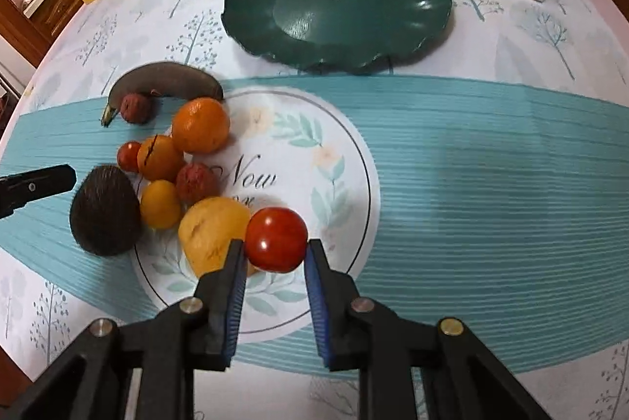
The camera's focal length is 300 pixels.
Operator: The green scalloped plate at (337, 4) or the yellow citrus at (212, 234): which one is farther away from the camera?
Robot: green scalloped plate
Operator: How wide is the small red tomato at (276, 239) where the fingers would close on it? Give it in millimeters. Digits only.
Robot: 24
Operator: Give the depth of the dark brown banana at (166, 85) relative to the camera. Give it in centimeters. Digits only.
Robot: 25.6
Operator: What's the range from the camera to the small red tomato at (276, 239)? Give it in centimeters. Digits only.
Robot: 11.0
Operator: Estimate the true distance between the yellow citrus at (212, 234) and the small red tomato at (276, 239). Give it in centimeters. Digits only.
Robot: 5.7
